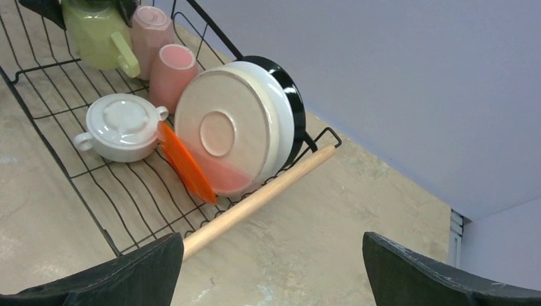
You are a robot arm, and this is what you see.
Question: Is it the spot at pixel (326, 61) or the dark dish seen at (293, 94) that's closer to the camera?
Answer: dark dish seen at (293, 94)

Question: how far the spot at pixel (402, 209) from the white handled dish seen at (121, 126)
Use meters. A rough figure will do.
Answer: 0.59

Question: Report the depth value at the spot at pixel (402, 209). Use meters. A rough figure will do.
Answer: 0.68

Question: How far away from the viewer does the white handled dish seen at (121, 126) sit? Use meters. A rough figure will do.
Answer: 0.46

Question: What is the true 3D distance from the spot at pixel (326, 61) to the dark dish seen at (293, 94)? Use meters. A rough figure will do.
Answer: 0.24

